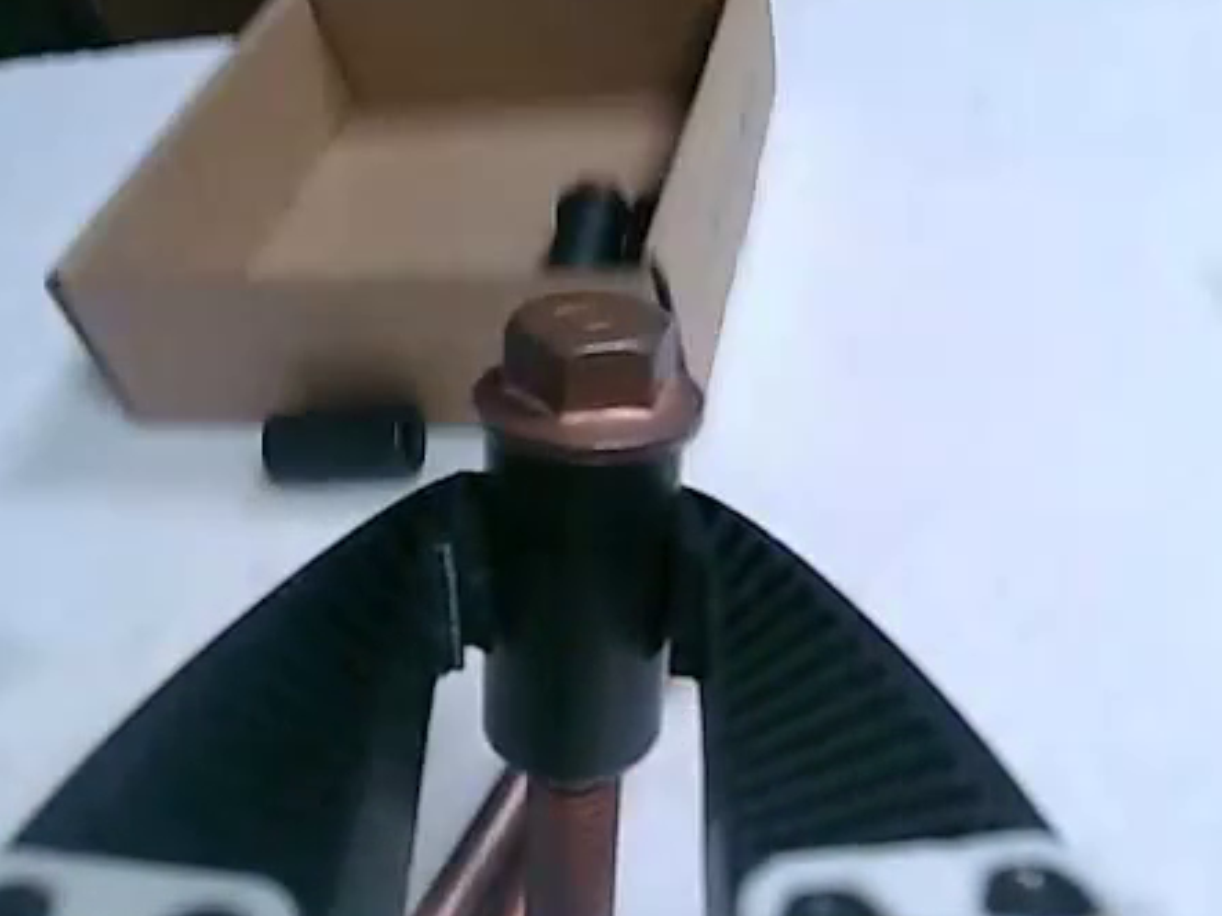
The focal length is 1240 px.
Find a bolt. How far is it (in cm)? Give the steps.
Position in the image: (572, 823)
Endpoints: (528, 881), (613, 881)
Size in the image = 613 − 528 = 85 px
Real size ≈ 1.0 cm
Depth = focal length × real size ÷ size in the image = 1240 × 1.0 ÷ 85 = 14.6 cm
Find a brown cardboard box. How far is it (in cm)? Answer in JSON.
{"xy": [332, 235], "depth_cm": 38.4}
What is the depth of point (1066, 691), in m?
0.217
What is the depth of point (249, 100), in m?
0.374
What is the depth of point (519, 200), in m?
0.384
